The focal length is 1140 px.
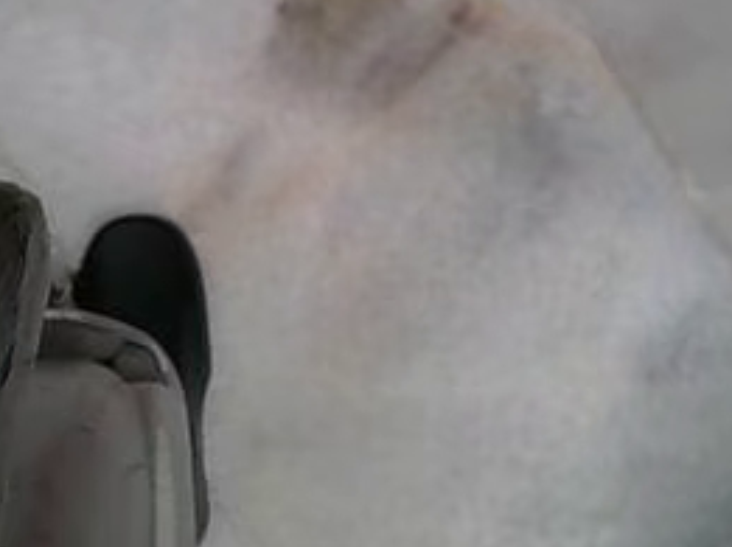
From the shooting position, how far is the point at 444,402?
0.67 meters

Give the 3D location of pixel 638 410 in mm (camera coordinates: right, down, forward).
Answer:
(153, 76, 684)

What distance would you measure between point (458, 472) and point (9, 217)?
601 mm

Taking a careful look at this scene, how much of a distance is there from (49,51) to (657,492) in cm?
42.8

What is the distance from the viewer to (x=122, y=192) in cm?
63.8

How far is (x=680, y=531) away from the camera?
696 millimetres

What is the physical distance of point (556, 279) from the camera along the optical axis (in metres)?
0.67

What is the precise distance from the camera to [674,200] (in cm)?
67.3

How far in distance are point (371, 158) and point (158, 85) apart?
0.419 ft

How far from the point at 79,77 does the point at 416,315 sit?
0.23 meters

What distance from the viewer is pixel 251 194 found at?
646 mm

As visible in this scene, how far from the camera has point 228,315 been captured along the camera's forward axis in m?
0.65

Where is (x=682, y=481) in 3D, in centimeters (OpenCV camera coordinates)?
(17.9, 11.7, 69.2)

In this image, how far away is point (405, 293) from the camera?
0.66 meters

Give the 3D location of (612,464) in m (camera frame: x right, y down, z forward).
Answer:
(0.139, 0.107, 0.686)

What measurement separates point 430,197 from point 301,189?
7.3 cm

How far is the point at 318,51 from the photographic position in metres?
0.64

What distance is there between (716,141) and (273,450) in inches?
12.11
